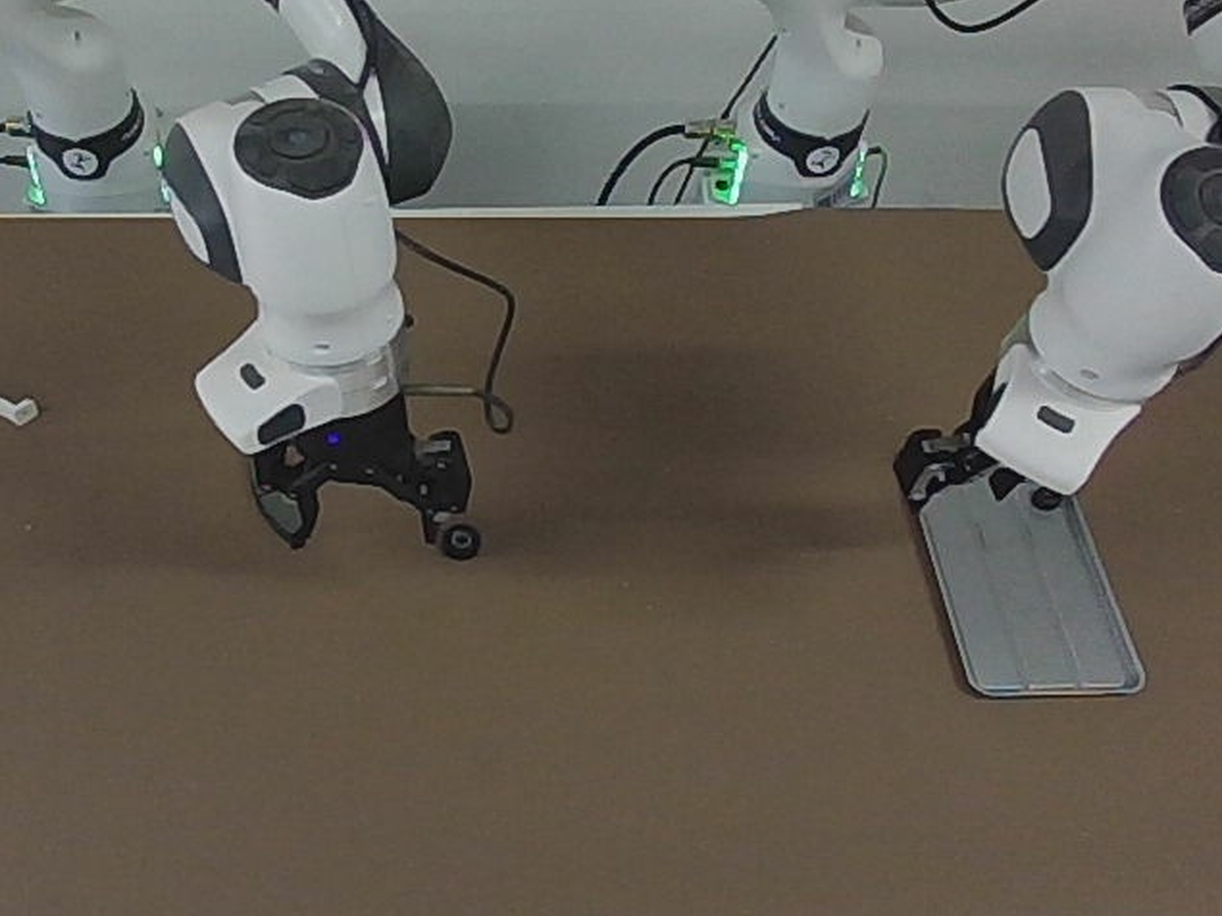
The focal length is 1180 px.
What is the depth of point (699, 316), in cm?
117.1
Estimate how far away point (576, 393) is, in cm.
111.0
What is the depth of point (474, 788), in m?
0.884
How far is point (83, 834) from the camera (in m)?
0.860
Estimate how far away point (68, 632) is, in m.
0.956
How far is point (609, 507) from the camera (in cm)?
103.8
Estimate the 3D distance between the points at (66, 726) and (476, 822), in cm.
32.2
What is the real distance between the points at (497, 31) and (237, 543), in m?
1.097
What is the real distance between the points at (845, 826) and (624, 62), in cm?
131.9
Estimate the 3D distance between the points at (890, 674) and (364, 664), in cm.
42.0
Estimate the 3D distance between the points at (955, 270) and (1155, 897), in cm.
61.5
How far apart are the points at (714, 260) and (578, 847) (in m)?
0.623
